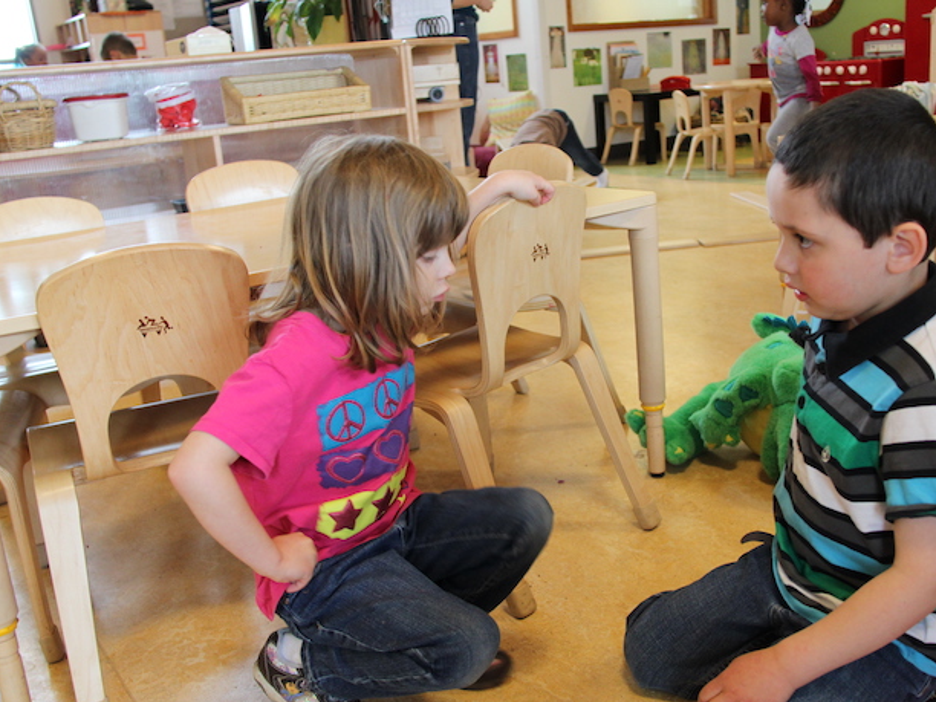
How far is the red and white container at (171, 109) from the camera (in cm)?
325.6
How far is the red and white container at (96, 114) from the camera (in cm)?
307.8
